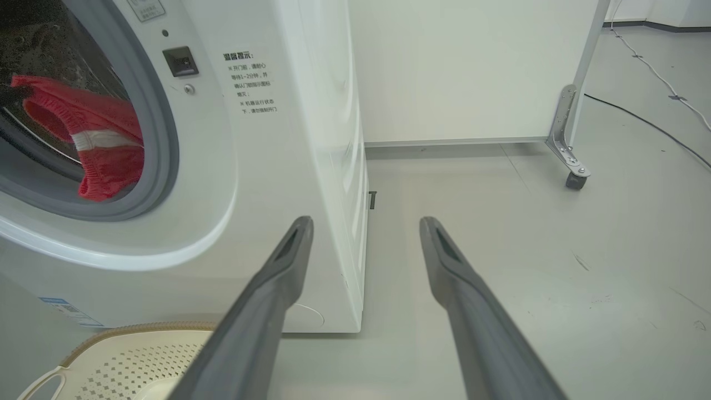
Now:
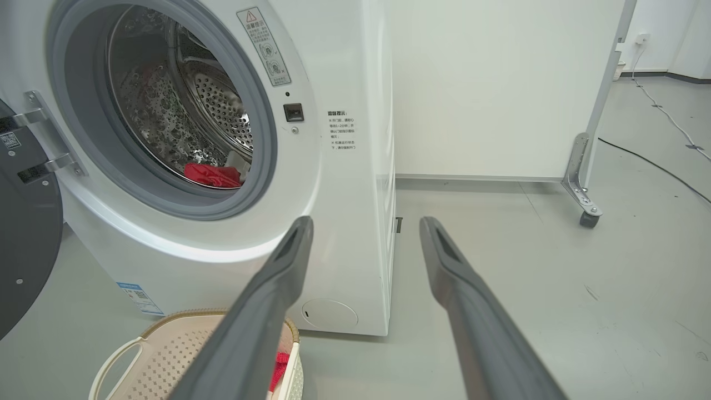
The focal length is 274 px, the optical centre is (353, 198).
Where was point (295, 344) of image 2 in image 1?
hidden
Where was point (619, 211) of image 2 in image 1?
[606, 169]
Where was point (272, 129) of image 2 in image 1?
[158, 90]
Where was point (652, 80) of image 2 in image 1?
[632, 30]
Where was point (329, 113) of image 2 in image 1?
[226, 57]
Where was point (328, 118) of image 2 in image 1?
[226, 64]
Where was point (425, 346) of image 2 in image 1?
[404, 338]
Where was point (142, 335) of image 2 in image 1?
[62, 364]
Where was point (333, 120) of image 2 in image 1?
[234, 67]
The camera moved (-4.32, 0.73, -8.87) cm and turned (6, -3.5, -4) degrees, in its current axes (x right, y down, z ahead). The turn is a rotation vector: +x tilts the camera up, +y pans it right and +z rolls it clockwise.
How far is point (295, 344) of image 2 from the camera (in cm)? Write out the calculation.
In image 1: hidden, so can't triangulate
Estimated depth ≈ 38.5 cm
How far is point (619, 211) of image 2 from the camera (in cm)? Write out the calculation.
In image 1: (606, 169)
Lens distortion: too large to triangulate
Estimated depth ≈ 78.8 cm
